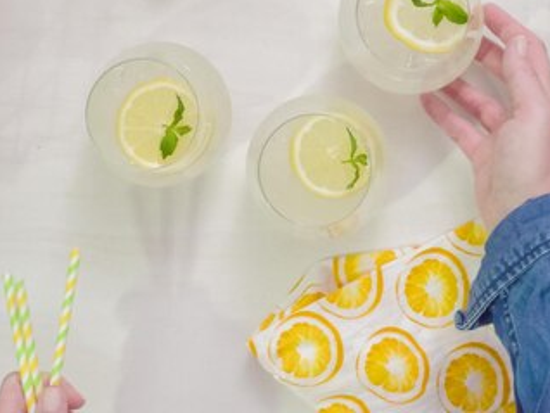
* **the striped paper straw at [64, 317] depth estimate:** 79.4 centimeters.
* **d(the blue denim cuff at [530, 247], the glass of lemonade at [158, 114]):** 25.8 centimeters.
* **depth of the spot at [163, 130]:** 87.3 centimeters.
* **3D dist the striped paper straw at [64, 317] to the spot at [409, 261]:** 25.1 centimeters.
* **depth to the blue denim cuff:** 83.3 centimeters.
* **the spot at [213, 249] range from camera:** 93.6 centimeters.
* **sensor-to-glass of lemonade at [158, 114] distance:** 87.4 centimeters.
